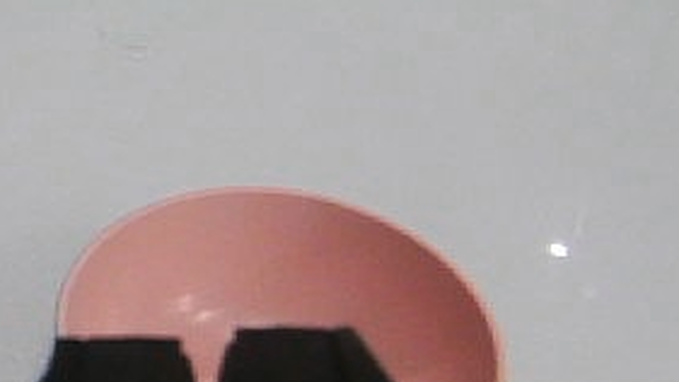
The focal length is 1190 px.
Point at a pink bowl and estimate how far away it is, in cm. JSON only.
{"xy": [216, 262], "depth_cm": 41.1}
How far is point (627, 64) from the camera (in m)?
0.625
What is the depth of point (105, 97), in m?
0.559
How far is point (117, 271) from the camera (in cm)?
38.9
